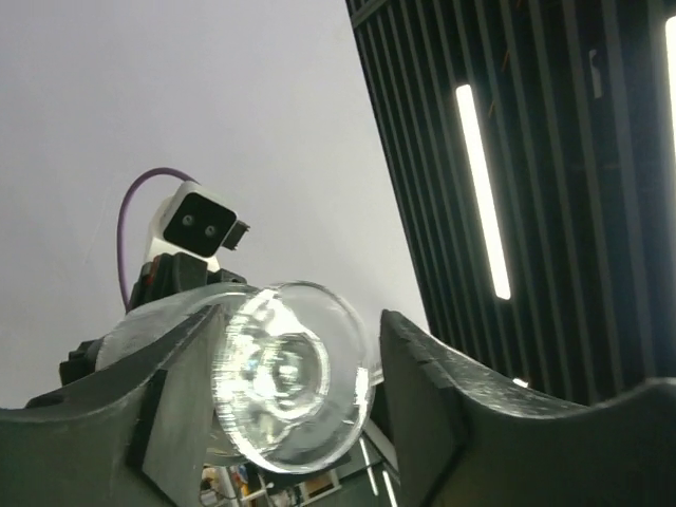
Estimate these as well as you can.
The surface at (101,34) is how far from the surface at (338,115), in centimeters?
44.0 cm
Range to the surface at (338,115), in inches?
About 35.5 in from the camera.
